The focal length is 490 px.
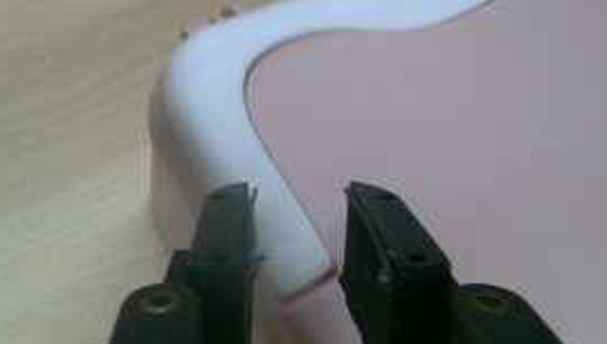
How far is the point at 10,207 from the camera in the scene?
0.244 m

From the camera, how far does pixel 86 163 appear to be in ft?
0.869

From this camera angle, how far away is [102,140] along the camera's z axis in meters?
0.272

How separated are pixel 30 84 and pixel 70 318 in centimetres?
13.4

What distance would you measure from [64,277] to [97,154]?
71 millimetres

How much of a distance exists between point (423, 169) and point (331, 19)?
55 millimetres

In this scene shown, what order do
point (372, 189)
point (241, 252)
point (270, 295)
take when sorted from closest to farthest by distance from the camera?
point (241, 252) < point (372, 189) < point (270, 295)

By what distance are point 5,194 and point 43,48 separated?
0.090 metres

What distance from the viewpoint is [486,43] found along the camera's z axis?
17.5 centimetres

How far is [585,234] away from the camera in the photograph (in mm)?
169

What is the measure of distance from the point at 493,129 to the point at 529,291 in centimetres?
5.3

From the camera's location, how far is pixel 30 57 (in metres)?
0.271

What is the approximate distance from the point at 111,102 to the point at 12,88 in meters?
0.055

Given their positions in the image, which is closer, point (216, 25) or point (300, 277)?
point (300, 277)

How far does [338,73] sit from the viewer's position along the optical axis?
15.4 cm

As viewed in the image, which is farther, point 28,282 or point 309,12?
point 28,282

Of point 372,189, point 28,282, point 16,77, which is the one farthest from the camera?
point 16,77

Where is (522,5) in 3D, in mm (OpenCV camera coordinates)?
(77, -59, 184)

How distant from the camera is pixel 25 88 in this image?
0.265 m

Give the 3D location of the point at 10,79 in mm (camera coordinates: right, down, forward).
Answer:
(-167, -53, 263)

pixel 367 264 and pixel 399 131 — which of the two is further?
pixel 399 131

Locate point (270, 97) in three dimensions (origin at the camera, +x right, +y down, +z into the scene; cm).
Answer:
(-1.0, -2.2, 14.5)

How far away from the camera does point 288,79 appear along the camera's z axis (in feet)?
0.485
